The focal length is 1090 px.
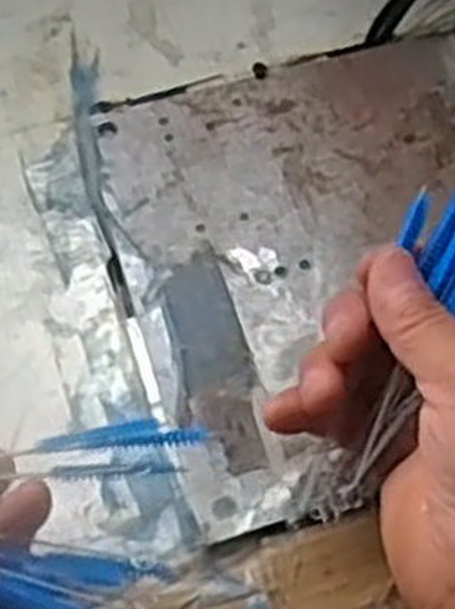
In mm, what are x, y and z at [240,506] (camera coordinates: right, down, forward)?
(6, 78, 428)

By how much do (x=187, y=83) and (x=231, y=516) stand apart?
241 millimetres

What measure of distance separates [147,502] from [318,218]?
15.1 cm

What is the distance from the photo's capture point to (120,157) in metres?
0.528

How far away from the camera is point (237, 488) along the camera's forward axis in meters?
0.433

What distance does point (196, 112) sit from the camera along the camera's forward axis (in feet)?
1.775

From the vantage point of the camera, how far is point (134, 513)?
44.0 centimetres

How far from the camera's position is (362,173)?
20.24 inches

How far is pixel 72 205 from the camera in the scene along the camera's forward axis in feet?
1.728

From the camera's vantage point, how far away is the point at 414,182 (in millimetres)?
510

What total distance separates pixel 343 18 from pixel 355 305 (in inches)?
9.99

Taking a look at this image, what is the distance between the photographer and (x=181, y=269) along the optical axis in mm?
490

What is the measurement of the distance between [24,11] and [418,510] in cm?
37.9

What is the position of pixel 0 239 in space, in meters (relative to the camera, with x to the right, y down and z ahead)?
(-0.105, -0.031, 0.519)

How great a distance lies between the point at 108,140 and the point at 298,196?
99 millimetres

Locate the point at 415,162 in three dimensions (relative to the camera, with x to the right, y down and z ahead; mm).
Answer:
(91, -68, 516)

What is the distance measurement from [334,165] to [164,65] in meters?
0.118

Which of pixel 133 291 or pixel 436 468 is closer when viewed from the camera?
pixel 436 468

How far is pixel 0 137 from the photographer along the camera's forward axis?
0.553 metres
